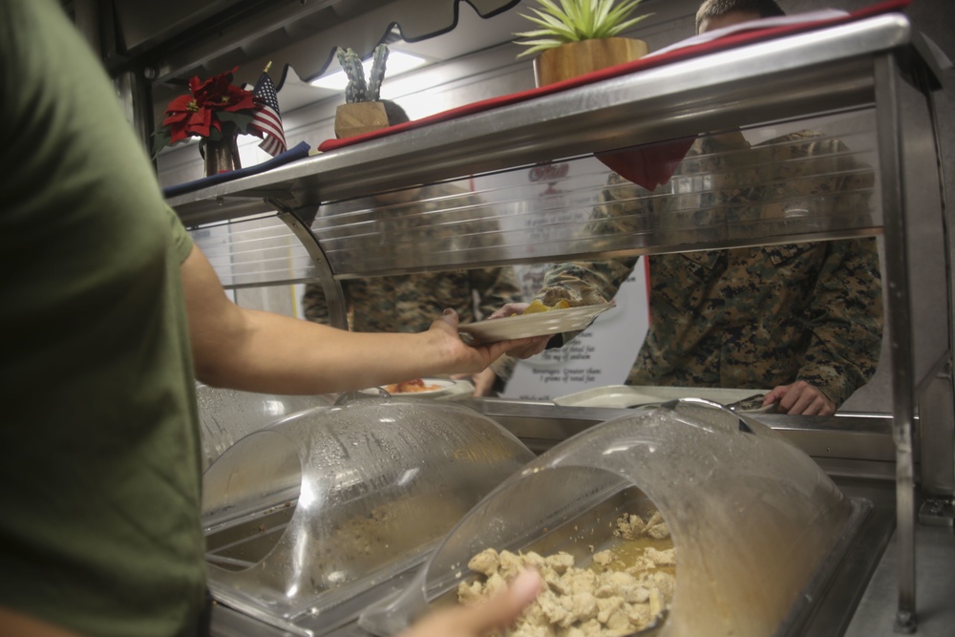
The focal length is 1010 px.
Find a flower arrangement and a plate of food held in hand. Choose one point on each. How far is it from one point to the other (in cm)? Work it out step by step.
Flower arrangement: pixel (208, 112), depth ≈ 182.2 cm
Plate of food held in hand: pixel (534, 323), depth ≈ 145.1 cm
Difference across the image ≈ 68.4 cm
Depth difference = 182.2 - 145.1 = 37.1 cm
Total distance = sqrt(difference across the image^2 + depth difference^2) = sqrt(68.4^2 + 37.1^2) = 77.8 cm
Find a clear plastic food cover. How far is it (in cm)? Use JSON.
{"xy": [241, 415], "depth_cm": 182.6}
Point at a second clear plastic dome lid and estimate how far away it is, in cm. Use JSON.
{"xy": [344, 498], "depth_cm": 143.7}
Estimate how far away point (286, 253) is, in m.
2.09
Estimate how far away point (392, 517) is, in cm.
145.5
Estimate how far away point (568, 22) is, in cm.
136.5
